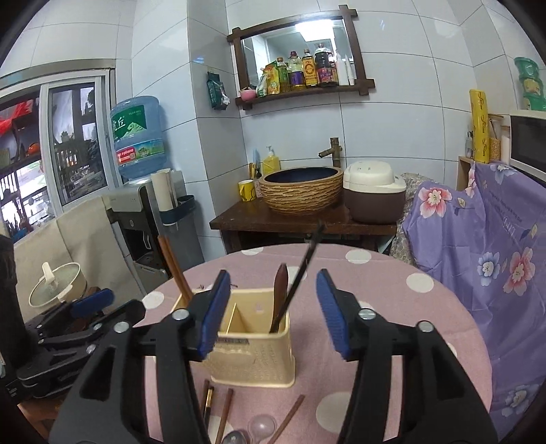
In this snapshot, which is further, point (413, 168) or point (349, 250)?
point (413, 168)

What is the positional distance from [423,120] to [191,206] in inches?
49.87

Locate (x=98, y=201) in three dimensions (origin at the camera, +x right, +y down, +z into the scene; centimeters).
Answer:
(-90.7, -9.7, 80.6)

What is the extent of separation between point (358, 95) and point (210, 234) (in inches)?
42.37

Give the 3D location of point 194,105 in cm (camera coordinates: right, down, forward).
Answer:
(-35.7, -51.9, 79.5)

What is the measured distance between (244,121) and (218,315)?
1.26 m

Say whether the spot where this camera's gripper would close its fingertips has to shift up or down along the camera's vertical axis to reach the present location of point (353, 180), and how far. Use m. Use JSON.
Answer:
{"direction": "up", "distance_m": 0.168}

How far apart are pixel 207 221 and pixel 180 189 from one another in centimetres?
21.5

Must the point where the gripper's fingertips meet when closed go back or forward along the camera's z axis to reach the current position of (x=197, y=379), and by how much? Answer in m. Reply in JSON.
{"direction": "forward", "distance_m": 0.128}

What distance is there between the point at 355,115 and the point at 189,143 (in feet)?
2.77

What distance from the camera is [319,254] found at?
1.878ft

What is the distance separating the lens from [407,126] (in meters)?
0.85

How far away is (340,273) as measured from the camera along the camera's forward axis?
1.565 feet

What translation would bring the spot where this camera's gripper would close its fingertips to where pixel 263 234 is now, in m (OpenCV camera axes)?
(-0.054, 0.033, 0.943)

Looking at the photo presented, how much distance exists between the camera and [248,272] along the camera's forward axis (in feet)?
1.78

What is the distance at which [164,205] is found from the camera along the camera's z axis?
2.611 ft

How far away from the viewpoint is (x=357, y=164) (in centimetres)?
74.4

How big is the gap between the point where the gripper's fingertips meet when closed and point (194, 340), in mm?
69

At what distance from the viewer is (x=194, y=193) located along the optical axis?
3.252 ft

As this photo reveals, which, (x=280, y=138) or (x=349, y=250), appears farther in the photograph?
(x=280, y=138)

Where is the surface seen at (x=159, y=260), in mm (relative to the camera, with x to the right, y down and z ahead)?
(-545, 192, 886)

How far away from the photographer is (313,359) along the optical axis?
282mm

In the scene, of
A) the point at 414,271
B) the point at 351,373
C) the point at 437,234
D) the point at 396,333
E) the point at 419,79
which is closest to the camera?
the point at 396,333

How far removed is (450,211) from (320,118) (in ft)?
2.60

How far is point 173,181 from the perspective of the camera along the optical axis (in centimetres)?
92.9

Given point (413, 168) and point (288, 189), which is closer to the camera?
point (288, 189)

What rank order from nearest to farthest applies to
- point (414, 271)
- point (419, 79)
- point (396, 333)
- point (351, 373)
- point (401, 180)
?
1. point (396, 333)
2. point (351, 373)
3. point (414, 271)
4. point (401, 180)
5. point (419, 79)
